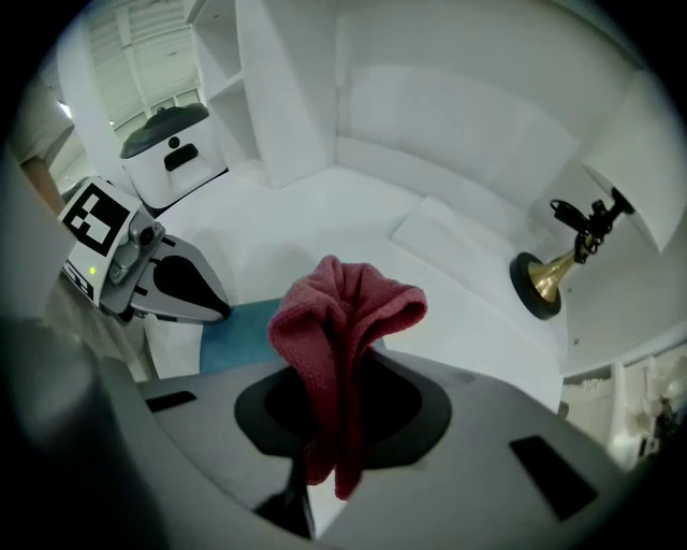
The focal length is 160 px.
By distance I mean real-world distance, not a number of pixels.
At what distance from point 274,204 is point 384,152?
0.290m

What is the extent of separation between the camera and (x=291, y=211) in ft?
0.985

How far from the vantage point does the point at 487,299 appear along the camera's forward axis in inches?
7.75

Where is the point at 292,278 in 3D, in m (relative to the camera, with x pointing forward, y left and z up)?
(0.215, 0.075, -0.009)

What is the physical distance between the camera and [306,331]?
0.264ft

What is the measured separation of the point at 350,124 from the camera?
356 millimetres

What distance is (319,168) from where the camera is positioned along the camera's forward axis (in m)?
0.398

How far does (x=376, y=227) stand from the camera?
0.277 meters

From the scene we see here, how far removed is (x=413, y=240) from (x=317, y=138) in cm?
34.5

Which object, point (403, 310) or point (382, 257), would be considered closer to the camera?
point (403, 310)

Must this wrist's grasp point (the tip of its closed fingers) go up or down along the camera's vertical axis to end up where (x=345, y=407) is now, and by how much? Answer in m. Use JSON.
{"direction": "down", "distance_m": 0.034}

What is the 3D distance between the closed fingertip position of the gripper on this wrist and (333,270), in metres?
0.055

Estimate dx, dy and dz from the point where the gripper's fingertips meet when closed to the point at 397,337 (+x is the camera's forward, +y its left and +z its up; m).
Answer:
(0.068, -0.064, -0.022)

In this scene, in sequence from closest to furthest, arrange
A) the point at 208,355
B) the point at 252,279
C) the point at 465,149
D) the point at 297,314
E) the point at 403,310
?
the point at 297,314
the point at 403,310
the point at 208,355
the point at 252,279
the point at 465,149

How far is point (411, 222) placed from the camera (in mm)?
271

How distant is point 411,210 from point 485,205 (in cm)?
16.5

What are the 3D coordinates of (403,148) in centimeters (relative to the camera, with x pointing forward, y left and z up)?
(32.8, -13.4, 30.1)

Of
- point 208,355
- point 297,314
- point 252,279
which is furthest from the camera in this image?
point 252,279

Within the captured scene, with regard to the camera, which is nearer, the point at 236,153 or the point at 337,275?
the point at 337,275

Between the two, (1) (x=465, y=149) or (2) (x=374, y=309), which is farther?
(1) (x=465, y=149)

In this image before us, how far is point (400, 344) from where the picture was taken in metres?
0.170

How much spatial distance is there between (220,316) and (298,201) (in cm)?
26.3

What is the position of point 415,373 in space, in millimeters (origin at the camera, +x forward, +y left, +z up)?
(65, -32, -47)

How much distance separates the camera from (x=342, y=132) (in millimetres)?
387

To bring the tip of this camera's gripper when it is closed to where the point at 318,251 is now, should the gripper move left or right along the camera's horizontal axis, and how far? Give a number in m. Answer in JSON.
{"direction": "left", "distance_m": 0.038}

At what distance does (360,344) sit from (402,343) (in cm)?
10.3
